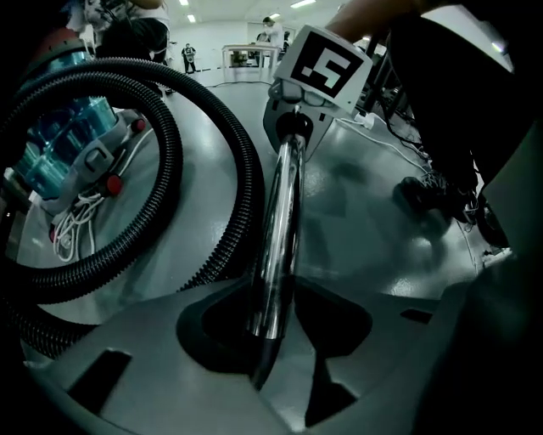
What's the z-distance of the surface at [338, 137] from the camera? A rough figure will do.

about 14in

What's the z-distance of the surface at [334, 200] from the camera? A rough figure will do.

about 8in

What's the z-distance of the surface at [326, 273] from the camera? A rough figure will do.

about 6in

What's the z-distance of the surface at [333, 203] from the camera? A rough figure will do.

about 8in

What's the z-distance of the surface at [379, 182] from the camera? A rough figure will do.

about 10in

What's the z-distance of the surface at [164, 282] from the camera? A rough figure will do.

about 5in

